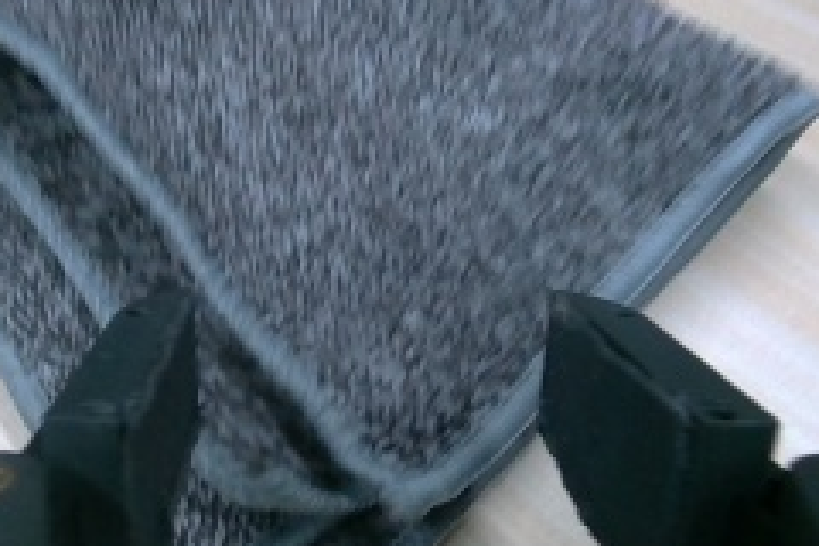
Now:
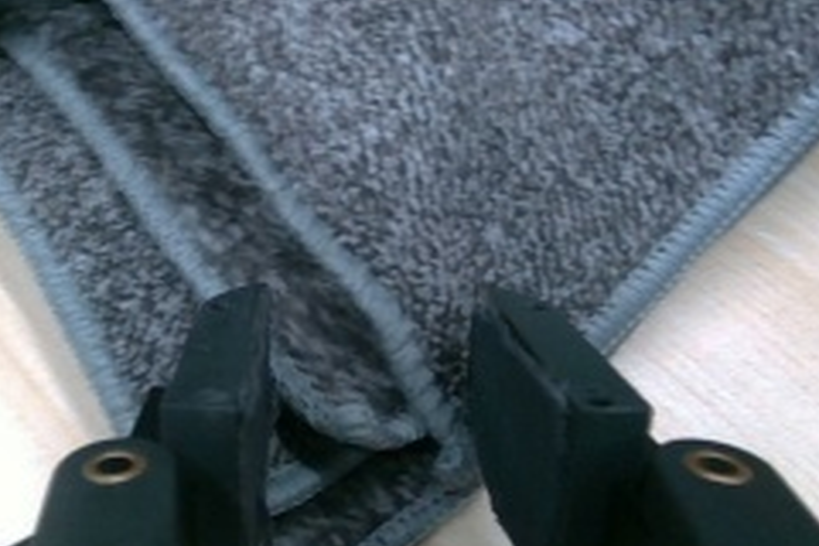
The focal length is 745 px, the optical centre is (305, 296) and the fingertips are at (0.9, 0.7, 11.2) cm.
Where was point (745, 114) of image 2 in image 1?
[651, 189]
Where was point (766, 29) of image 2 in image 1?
[666, 110]
